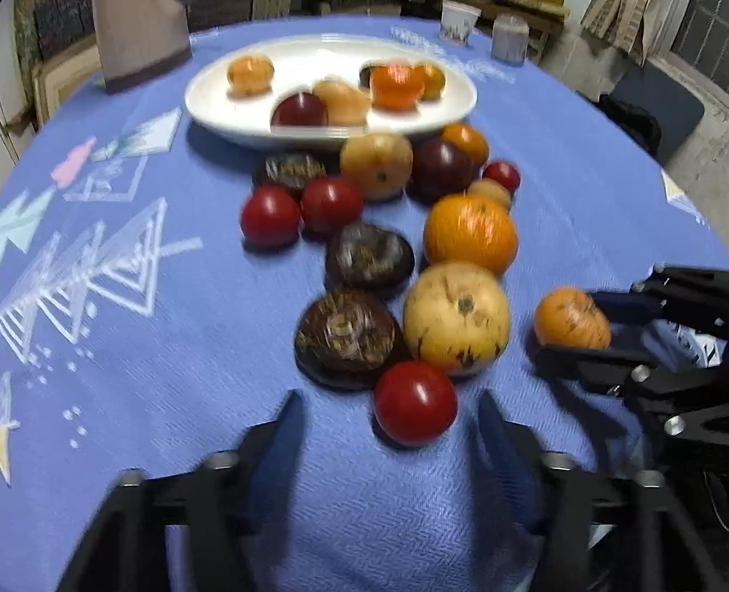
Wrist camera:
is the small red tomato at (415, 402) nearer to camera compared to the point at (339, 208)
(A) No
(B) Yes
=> B
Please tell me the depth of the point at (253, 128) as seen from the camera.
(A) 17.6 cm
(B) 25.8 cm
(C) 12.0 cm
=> A
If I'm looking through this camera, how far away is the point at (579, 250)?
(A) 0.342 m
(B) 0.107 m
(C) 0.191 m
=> C
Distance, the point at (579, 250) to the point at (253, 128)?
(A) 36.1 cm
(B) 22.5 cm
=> B
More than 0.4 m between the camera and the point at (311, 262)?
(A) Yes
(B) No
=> B
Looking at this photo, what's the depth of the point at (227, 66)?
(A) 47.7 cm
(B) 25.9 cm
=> B
